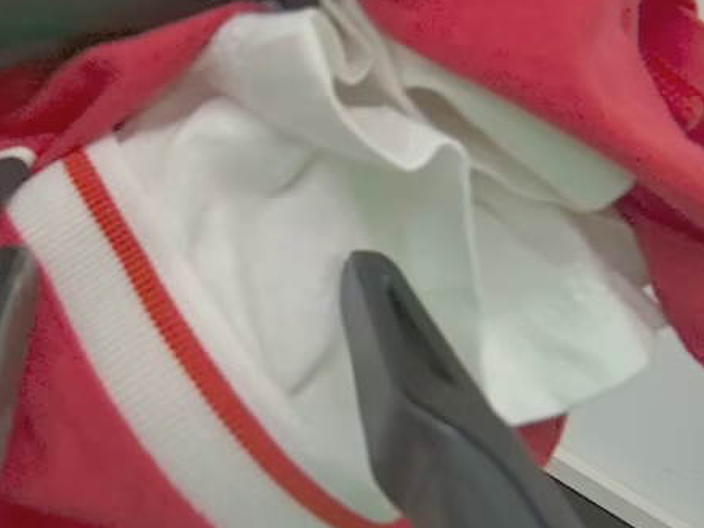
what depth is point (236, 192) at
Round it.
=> 12 centimeters.
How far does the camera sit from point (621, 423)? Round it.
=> 74 centimeters.
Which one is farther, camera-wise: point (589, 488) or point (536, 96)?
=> Point (589, 488).
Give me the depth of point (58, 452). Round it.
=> 11 centimeters.
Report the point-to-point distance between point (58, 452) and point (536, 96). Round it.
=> 9 centimeters.
